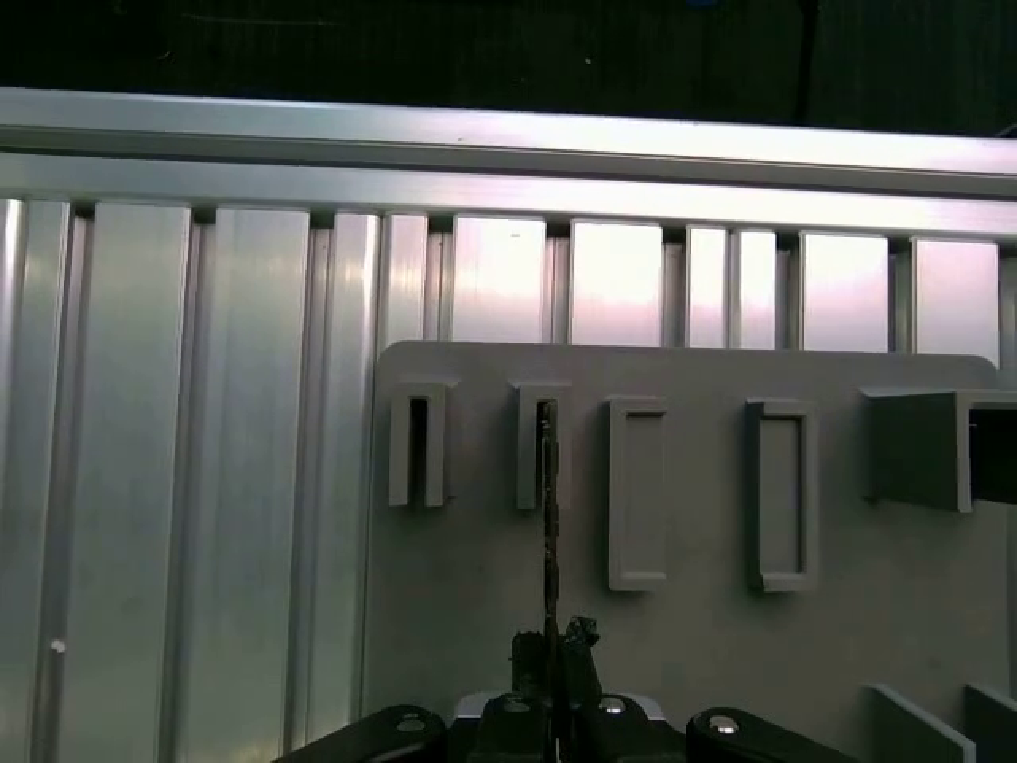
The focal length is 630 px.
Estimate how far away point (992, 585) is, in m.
0.206
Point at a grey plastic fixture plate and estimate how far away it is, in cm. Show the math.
Pixel: (884, 595)
Edge pixels: (368, 539), (1005, 558)
Size in the image = sqrt((1005 - 368)^2 + (558 - 539)^2) = 637 px
Actual size: about 20.9 cm
Distance = focal length * actual size / size in the image = 630 * 20.9 / 637 = 20.7 cm
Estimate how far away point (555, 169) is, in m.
0.210
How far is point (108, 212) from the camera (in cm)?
20.3
